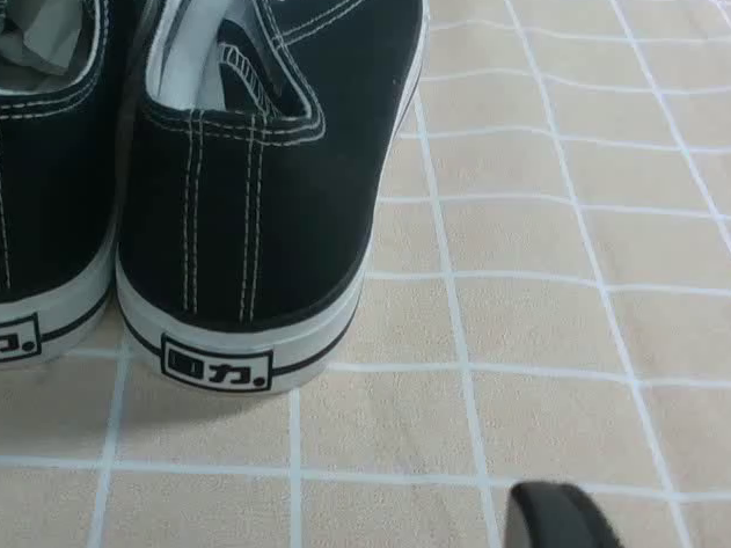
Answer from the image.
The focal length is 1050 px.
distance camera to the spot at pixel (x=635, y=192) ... 13 in
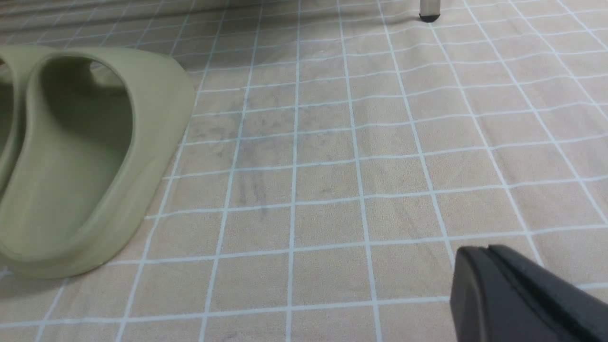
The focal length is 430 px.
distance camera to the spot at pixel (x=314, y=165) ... 12 in
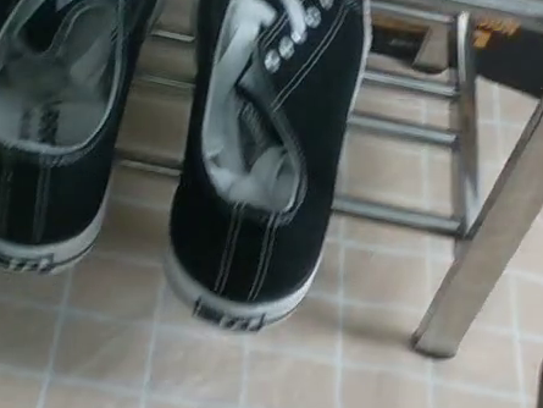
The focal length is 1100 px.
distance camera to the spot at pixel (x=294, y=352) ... 21 in
